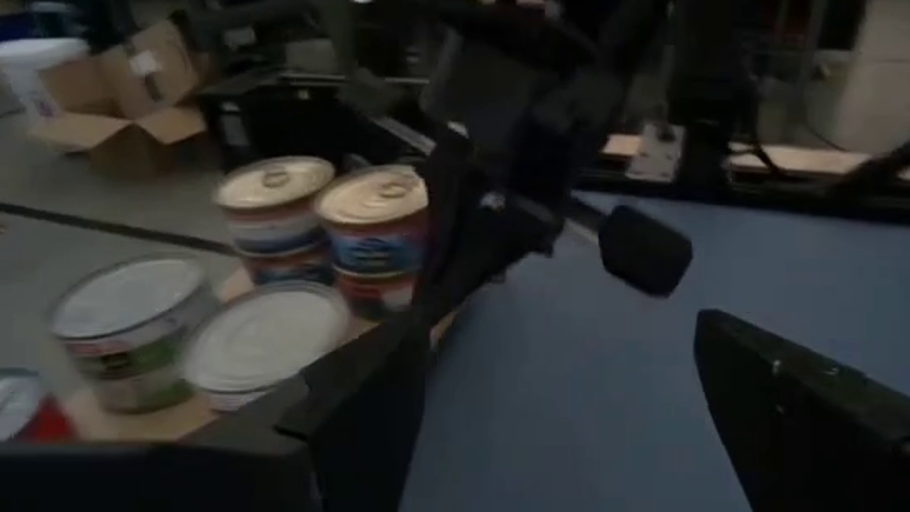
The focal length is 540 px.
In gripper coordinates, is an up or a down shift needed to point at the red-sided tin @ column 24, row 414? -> down
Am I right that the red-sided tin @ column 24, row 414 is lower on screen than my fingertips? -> yes
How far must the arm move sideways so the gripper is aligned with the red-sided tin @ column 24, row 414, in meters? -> left by 0.240
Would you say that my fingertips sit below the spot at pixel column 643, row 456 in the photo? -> no
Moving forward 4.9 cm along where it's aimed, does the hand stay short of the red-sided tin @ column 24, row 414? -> yes
